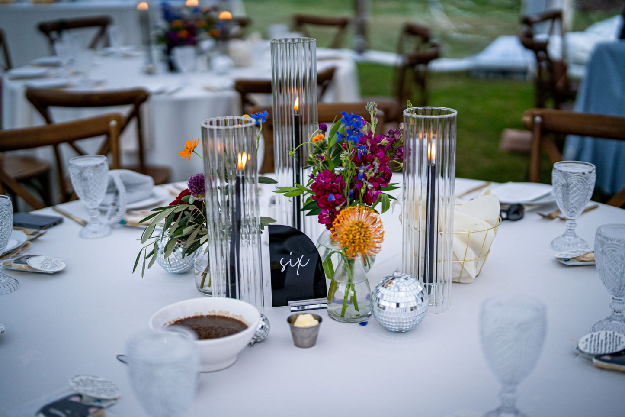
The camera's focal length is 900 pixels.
Held next to each other, which is bigger, the flower arrangement at (349, 192) or the clear water glass at (572, 198)?
The flower arrangement

Is the ribbed glass hurricane vase at (430, 199) small enough across to fit a 4 centimeters opening?
No

Could you tell me how long the black taper candle at (431, 220) is in the real world, in cm?
~22 centimeters

Determine the physical width of the flower arrangement at (349, 192). (Unit: cm)
~18 centimeters

